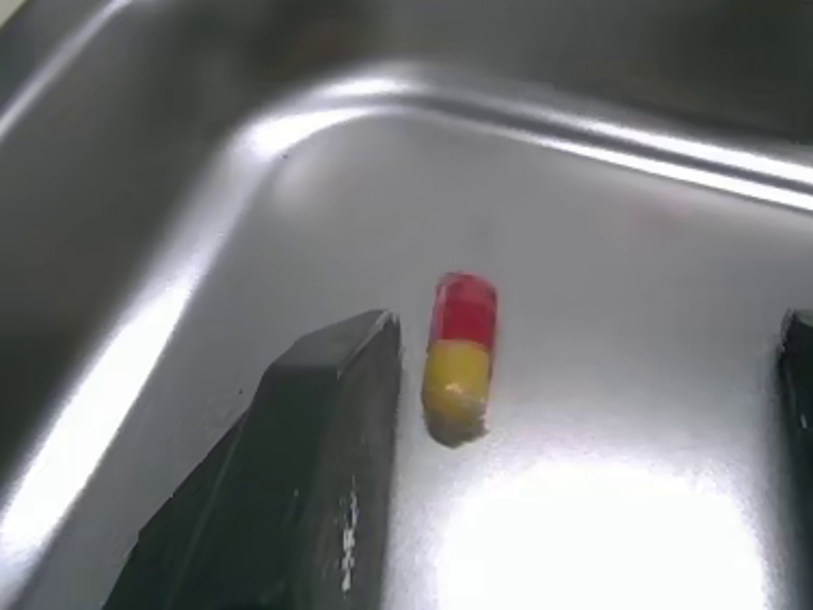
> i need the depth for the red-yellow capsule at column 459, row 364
0.098 m
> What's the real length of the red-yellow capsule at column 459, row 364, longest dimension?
0.021 m
